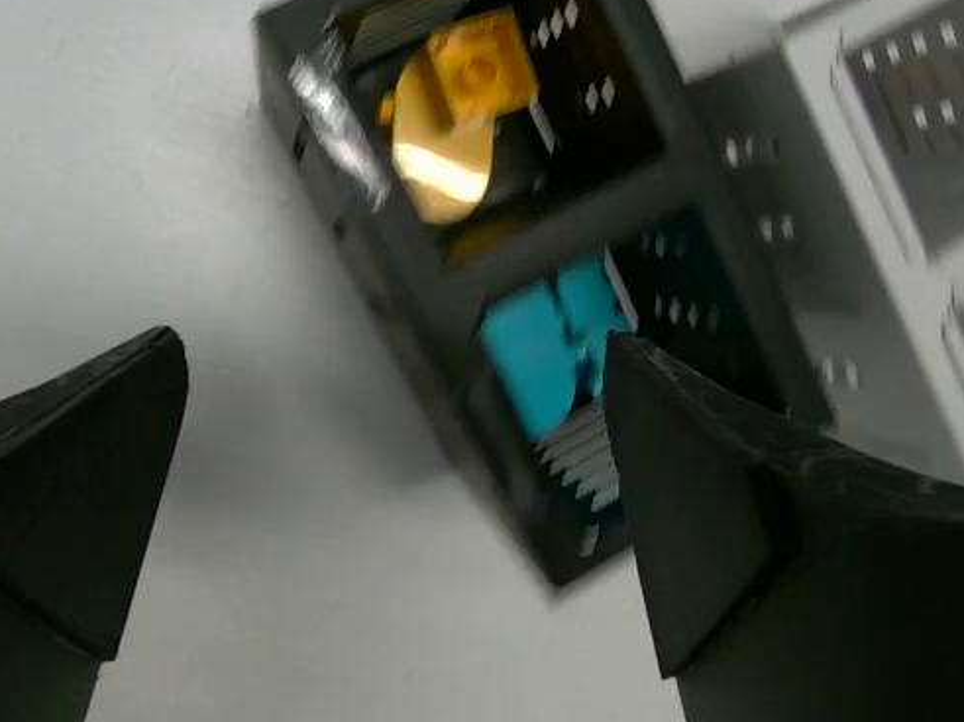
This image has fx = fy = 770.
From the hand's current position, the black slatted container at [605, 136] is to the right.
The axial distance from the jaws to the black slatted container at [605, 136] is 11.4 centimeters.
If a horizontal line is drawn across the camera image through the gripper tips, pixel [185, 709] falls below it.
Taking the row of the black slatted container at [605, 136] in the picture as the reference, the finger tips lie below it.
